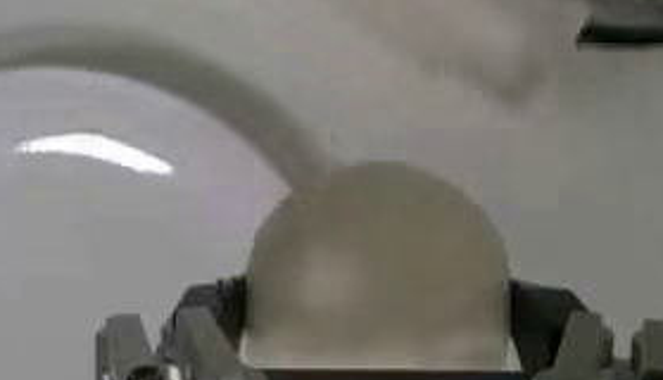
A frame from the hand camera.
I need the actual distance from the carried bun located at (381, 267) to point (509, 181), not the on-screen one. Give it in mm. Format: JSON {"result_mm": 265}
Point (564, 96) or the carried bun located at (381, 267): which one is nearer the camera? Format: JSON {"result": "carried bun located at (381, 267)"}
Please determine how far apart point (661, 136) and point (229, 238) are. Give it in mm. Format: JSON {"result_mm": 271}
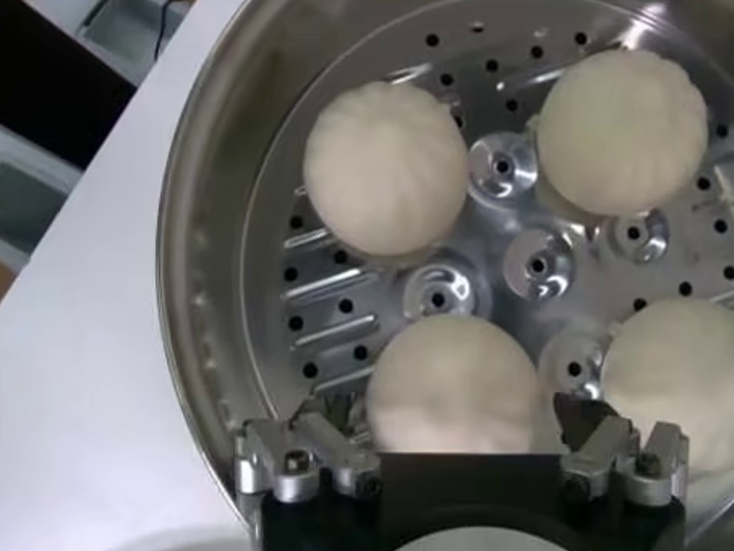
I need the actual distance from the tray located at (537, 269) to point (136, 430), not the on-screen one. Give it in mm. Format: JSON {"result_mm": 309}
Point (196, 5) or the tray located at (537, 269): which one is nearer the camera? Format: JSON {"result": "tray located at (537, 269)"}
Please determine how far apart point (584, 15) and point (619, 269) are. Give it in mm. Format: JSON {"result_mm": 131}
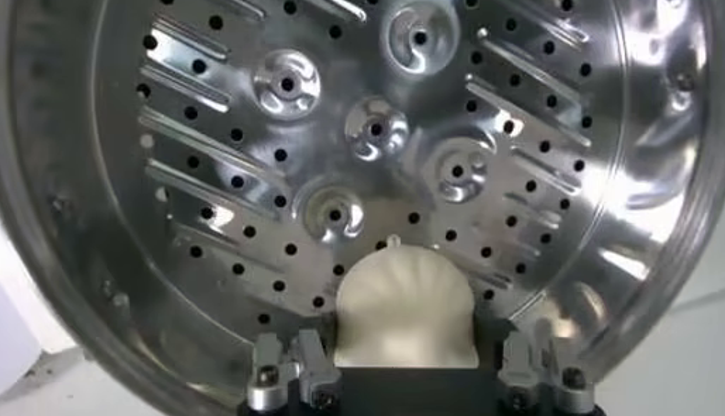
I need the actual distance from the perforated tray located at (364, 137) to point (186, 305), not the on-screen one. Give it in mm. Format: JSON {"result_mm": 138}
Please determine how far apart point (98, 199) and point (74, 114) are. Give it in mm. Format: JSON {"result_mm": 42}
